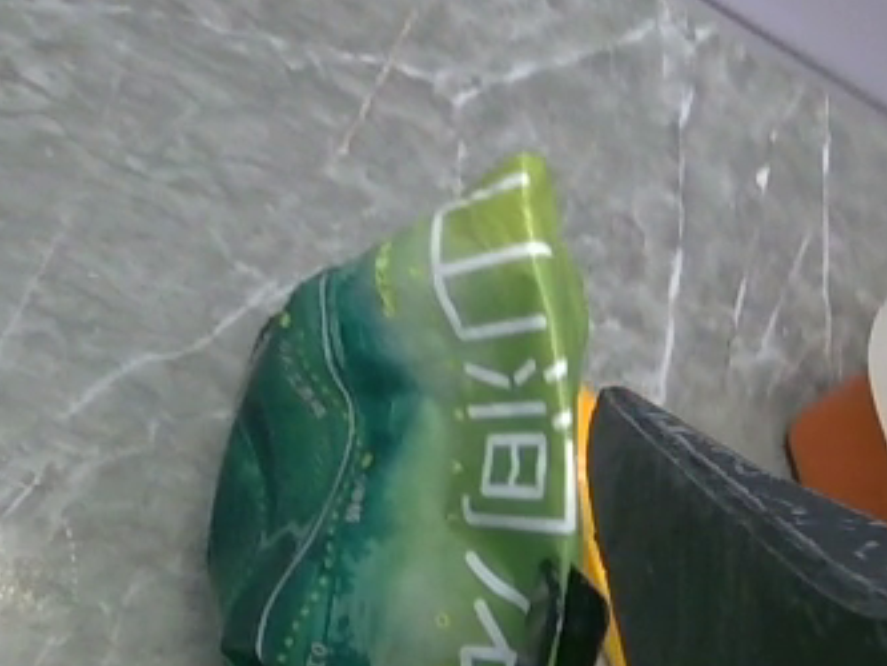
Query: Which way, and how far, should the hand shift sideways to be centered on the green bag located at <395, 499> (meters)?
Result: 0.024 meters to the right to line up with the green bag located at <395, 499>.
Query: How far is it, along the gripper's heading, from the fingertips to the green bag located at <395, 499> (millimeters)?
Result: Roughly 57 millimeters.
